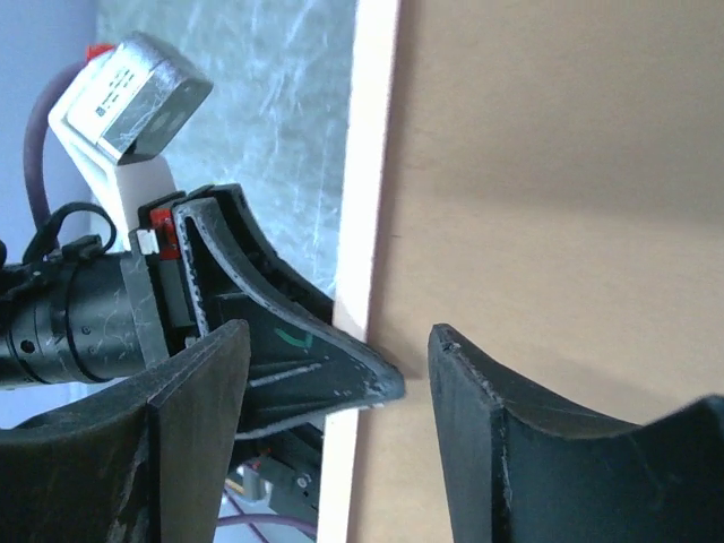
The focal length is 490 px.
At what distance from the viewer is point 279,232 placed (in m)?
0.415

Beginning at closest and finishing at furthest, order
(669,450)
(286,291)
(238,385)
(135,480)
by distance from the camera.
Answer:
(669,450) < (135,480) < (238,385) < (286,291)

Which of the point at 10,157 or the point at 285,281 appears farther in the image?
the point at 10,157

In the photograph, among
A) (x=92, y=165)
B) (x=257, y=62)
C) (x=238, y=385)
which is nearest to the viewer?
(x=238, y=385)

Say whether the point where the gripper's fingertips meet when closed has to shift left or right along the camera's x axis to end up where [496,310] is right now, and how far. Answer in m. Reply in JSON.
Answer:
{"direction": "right", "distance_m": 0.057}

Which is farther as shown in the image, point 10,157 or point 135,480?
point 10,157

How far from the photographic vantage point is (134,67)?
171 millimetres

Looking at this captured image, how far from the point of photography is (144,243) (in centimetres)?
18.5

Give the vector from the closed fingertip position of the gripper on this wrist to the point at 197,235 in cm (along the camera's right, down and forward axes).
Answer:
(-5.6, -3.2, 3.7)

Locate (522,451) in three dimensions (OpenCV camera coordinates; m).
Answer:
(0.021, 0.024, 0.066)

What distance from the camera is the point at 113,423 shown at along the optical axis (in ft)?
0.232

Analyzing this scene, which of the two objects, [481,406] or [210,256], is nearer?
[481,406]

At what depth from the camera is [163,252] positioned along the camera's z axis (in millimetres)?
191

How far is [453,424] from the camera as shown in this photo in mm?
111

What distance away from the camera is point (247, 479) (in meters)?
0.509

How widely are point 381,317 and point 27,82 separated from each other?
1.473 ft

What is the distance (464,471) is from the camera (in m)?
0.100

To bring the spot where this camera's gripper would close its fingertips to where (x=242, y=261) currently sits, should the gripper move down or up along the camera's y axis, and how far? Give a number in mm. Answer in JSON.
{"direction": "up", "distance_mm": 22}

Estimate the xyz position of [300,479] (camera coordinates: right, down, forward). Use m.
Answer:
(-0.059, 0.198, 0.468)

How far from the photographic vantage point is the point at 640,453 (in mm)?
43

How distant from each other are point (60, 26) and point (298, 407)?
454 millimetres

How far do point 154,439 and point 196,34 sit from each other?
40.8 centimetres

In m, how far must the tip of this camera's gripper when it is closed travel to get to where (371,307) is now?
0.060

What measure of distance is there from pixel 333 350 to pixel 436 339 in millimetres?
84

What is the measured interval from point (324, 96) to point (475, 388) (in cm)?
31.1

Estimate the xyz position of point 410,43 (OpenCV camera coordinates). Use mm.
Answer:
(16, -77, 166)

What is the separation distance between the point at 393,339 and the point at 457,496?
0.107 meters
